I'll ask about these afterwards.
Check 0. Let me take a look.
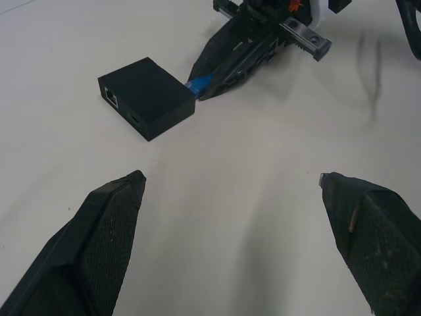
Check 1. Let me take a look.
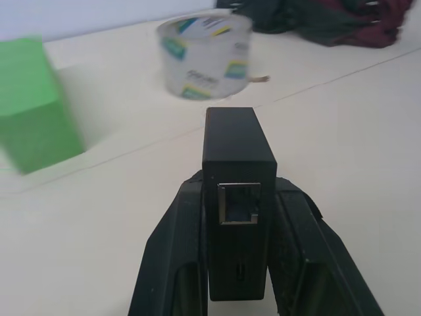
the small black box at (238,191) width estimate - 2 centimeters
